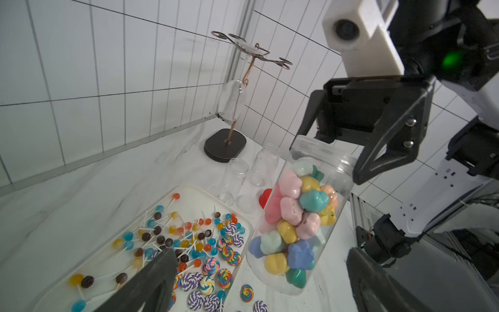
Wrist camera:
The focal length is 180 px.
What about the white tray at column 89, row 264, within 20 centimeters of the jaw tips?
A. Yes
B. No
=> B. No
